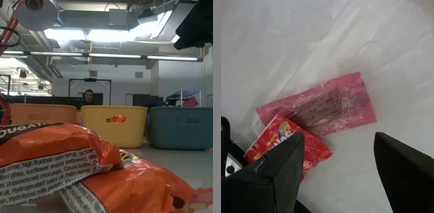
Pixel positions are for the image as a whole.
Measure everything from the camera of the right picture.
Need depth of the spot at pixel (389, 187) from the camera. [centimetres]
Looks like 8.6 centimetres.
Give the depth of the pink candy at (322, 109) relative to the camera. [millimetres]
Roughly 189 millimetres from the viewpoint.
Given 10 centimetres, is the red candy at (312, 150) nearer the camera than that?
no
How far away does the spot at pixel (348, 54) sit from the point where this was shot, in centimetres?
Depth: 18.4 centimetres.
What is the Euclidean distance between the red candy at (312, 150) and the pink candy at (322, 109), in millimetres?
That's roughly 42 millimetres.
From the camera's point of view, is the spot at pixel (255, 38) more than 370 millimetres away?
no
